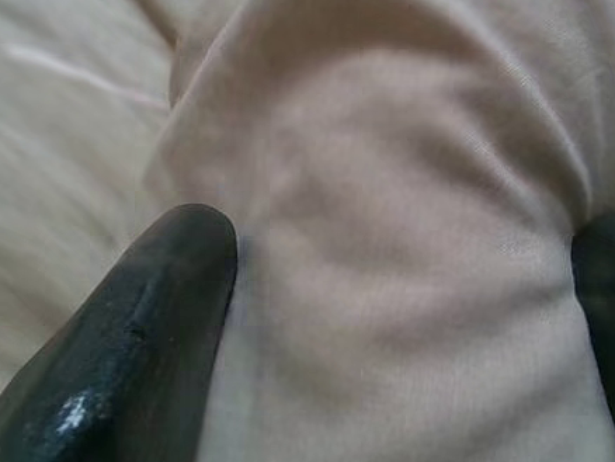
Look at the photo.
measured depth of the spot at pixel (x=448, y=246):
3 in
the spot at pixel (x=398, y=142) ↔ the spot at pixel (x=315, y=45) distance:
1 in
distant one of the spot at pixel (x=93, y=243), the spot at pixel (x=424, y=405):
the spot at pixel (x=93, y=243)
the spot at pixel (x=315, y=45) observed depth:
4 in
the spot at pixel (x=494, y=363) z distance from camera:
3 in
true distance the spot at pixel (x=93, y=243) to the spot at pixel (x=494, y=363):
4 in
